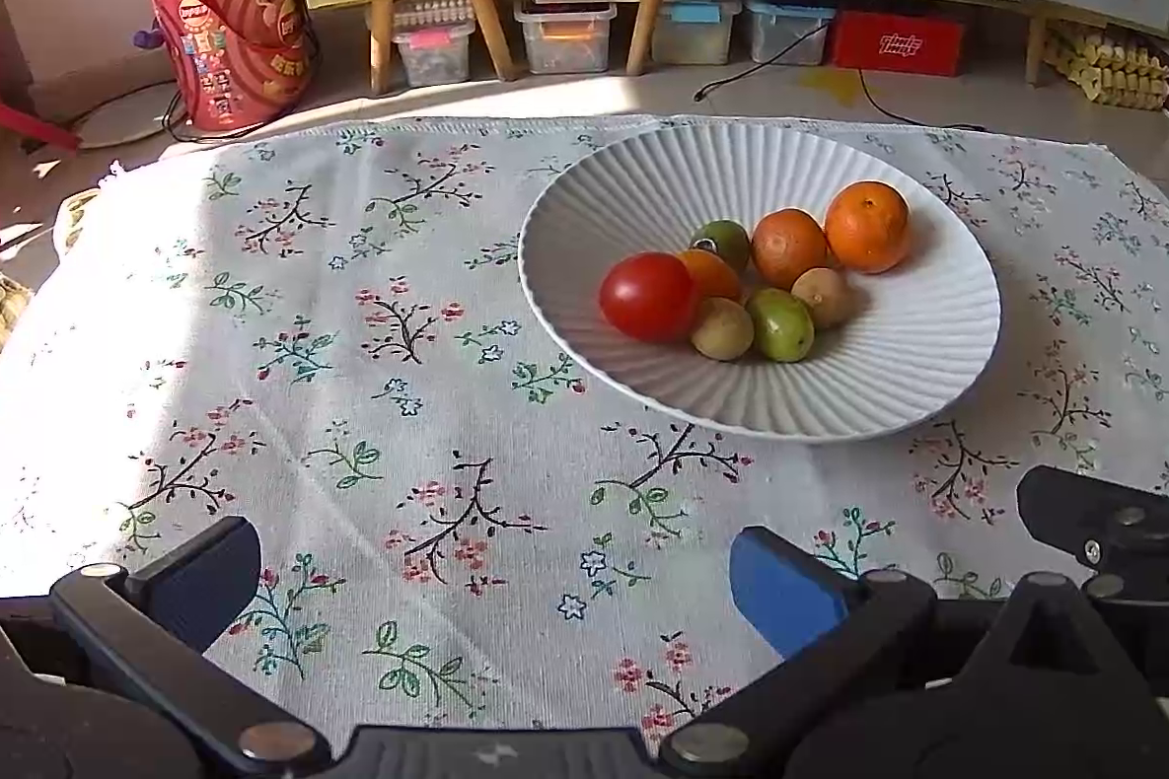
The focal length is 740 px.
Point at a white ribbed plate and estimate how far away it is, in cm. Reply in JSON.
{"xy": [920, 340], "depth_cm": 26.7}
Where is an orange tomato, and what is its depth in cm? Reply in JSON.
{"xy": [712, 274], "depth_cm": 29.5}
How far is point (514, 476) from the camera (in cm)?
27.0
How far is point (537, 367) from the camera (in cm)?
30.9
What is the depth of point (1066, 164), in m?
0.413
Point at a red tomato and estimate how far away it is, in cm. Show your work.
Position in the image: (652, 292)
Edge pixels: (604, 280), (696, 310)
Span in the image = √((696 - 604)² + (310 - 280)²) = 97 px
Physical span ≈ 3.7 cm
Distance from the camera = focal length · physical span / span in the image = 740 · 3.7 / 97 = 28.2 cm
